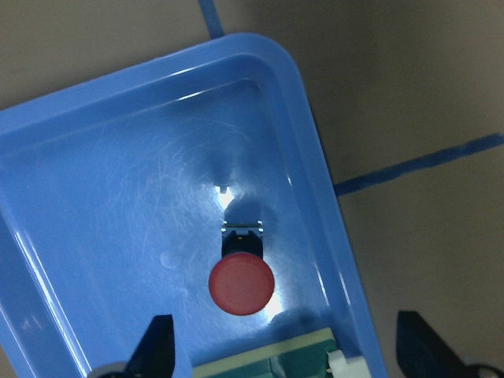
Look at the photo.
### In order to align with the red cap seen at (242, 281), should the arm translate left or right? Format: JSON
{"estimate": "left"}

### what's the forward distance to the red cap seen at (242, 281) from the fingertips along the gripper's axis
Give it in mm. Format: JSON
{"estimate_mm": 50}

